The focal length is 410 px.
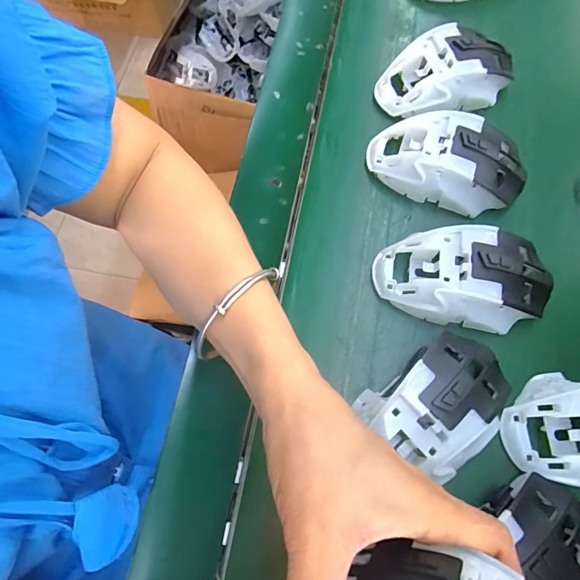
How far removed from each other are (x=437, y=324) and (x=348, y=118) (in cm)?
19.4

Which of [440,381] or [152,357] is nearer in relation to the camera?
[440,381]

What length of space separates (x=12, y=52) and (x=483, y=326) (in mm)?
292

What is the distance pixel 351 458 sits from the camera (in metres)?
0.166

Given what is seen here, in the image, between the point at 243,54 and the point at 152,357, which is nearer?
the point at 152,357

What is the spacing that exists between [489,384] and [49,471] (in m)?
0.257

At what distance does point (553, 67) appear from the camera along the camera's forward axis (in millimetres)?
420

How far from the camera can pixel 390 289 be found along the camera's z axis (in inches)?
11.17

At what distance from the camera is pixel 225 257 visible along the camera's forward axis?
0.789ft

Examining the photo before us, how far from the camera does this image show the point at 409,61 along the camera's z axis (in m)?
0.333

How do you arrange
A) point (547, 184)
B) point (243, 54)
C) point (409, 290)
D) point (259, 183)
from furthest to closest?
point (243, 54) > point (547, 184) > point (259, 183) > point (409, 290)

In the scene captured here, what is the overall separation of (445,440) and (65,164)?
0.260 m

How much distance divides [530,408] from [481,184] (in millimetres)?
156

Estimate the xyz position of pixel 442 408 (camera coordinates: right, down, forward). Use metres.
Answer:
(0.087, 0.067, 0.232)

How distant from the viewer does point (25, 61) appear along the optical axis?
167mm

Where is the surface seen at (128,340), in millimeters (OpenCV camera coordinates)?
(-163, 51, 411)

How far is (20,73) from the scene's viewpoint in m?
0.166

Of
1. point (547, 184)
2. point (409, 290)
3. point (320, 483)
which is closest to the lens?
point (320, 483)

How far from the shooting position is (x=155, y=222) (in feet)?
0.861

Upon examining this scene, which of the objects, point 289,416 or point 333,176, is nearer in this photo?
point 289,416

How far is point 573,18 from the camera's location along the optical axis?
0.402 metres

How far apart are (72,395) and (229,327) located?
97 mm

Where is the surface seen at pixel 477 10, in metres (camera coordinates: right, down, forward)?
(0.181, -0.270, 0.394)
